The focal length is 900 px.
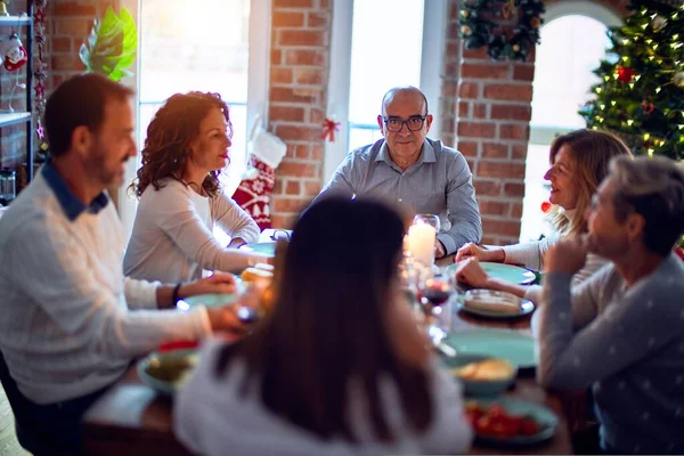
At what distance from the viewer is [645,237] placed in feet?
5.88

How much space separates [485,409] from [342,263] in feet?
1.71

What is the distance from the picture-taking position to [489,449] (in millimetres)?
1482

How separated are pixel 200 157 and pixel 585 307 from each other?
1.29 meters

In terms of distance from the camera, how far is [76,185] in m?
1.97

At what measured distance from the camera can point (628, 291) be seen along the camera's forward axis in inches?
71.1

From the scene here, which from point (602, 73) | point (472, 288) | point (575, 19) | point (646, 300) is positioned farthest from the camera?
point (575, 19)

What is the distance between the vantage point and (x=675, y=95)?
3943 mm

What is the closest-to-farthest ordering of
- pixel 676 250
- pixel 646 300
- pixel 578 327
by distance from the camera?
pixel 646 300 < pixel 578 327 < pixel 676 250

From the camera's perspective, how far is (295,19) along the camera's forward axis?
14.3ft

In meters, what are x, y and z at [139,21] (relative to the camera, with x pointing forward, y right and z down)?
(4.52, -1.02, -1.04)

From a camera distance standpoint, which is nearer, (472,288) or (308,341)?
(308,341)

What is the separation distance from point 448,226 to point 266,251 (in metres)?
0.74

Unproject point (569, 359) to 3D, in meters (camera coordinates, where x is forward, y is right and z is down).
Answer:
(1.75, 0.44, 0.26)

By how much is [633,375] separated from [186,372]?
89 cm

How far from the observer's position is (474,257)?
2834mm

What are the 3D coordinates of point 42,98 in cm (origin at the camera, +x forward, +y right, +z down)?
(438, -146, -63)

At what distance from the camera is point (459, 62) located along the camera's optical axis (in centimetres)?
426

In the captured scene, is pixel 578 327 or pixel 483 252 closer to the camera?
pixel 578 327

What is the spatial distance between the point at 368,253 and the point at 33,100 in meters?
3.52

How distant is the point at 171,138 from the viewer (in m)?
2.74

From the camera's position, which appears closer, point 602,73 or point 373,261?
point 373,261

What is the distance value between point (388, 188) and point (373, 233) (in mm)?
2306
